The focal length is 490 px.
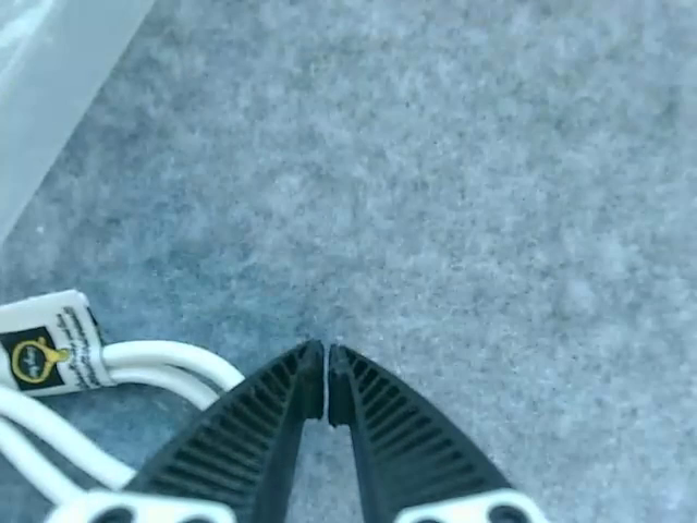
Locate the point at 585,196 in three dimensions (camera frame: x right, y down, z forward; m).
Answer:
(0.063, -0.018, 0.137)

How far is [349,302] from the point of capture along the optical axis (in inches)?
5.33

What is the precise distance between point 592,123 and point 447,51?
1.84 inches

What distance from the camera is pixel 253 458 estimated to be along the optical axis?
90mm

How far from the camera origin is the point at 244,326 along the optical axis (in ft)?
0.444

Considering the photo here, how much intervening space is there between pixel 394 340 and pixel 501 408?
33 mm

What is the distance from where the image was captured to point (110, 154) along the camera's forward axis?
14.4 cm

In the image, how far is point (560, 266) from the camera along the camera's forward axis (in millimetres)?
135

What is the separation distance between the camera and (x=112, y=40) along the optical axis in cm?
14.9

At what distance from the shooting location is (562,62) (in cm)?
14.3

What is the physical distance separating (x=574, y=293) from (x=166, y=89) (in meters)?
0.131

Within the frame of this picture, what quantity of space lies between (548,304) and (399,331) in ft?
0.135

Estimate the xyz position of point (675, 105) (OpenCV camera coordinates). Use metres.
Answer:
(0.090, -0.045, 0.140)

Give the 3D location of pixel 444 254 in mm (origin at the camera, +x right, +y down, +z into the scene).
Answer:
(23, -2, 137)

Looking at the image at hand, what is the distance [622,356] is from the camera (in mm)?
131

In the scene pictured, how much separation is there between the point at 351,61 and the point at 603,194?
0.268 ft

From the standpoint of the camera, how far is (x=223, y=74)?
0.146 m

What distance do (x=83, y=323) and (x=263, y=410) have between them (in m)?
0.058
